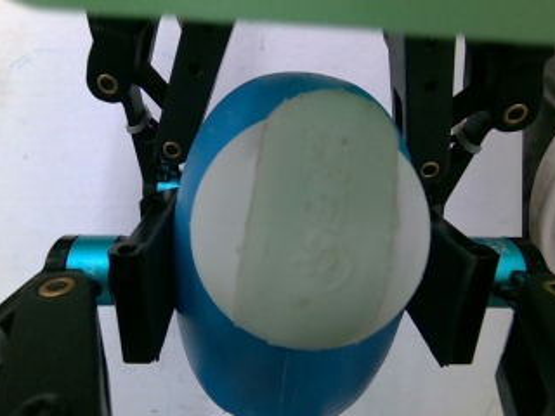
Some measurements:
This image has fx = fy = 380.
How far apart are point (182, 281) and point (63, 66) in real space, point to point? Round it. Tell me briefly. roughly 0.35 m
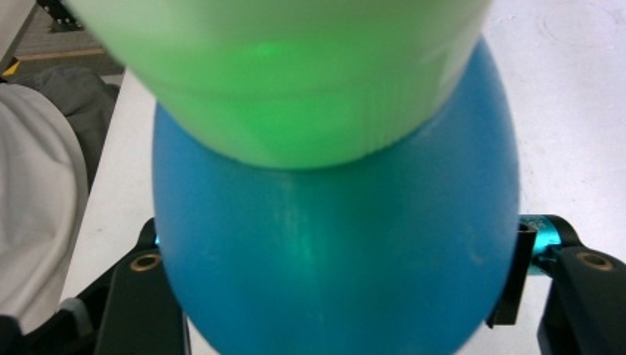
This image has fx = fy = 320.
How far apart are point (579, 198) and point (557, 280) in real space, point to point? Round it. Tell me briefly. roughly 0.16 m
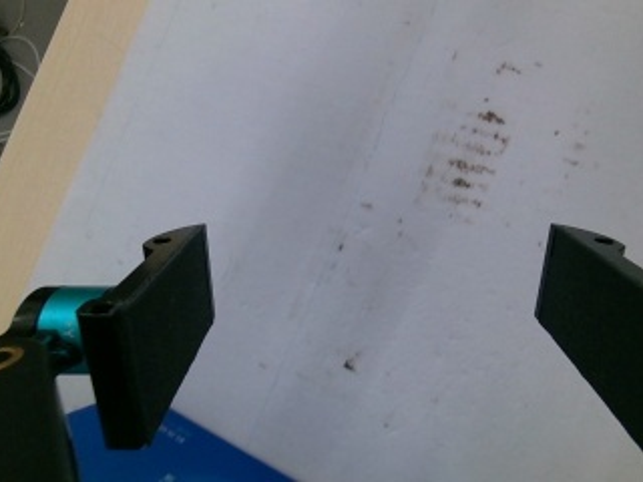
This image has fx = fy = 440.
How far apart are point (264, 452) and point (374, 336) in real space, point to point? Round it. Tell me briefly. roughly 0.11 m
